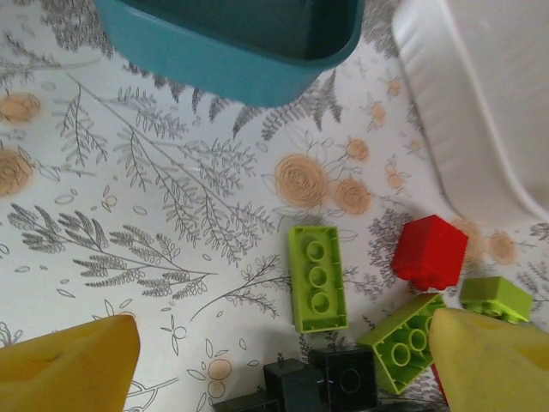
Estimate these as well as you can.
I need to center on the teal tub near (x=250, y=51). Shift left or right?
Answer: left
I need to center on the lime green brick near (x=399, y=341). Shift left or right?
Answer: right
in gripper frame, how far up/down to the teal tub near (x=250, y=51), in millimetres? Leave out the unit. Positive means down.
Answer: -69
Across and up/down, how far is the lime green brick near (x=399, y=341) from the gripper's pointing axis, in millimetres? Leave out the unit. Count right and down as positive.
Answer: [75, 96]
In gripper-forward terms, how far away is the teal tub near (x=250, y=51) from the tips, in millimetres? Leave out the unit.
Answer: 117
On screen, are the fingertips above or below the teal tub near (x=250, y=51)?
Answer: below
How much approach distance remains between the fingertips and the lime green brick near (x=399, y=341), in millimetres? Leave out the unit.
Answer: 82
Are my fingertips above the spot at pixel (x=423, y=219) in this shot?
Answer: no
